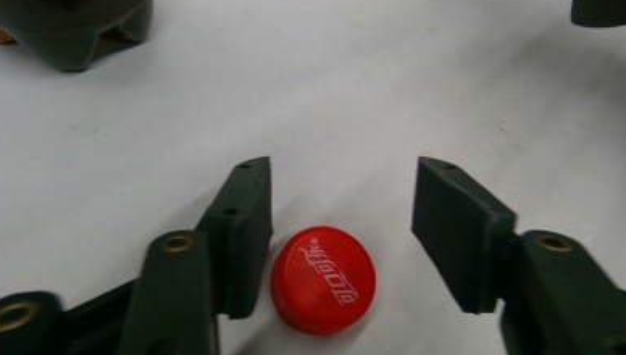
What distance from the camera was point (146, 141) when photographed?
123 mm

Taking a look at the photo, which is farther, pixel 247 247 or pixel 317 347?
pixel 317 347

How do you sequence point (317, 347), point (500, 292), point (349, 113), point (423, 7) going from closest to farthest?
point (500, 292), point (317, 347), point (349, 113), point (423, 7)

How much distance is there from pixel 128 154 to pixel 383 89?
0.109 metres

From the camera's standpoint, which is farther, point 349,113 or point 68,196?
point 349,113

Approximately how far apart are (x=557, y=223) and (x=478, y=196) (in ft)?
0.323

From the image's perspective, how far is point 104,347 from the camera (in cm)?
5.8

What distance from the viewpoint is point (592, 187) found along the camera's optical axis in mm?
162

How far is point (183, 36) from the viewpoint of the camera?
0.494 ft

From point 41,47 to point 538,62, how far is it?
0.785 ft

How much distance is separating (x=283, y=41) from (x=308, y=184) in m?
0.075

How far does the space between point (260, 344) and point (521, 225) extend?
0.358 feet

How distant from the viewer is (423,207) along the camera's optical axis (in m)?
0.096

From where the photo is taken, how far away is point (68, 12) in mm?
109

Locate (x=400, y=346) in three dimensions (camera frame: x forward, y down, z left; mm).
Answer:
(108, 53, -28)

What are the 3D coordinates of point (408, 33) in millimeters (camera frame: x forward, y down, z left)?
(187, -77, -51)

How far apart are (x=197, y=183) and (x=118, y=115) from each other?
39 millimetres

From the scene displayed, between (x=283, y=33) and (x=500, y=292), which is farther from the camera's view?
(x=283, y=33)

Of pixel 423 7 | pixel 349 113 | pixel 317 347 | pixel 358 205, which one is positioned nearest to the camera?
pixel 317 347

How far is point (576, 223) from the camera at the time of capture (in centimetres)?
14.9

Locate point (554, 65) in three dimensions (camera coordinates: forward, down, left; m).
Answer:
(0.205, -0.067, -0.144)

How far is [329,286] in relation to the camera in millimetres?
99

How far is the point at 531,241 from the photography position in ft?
0.223
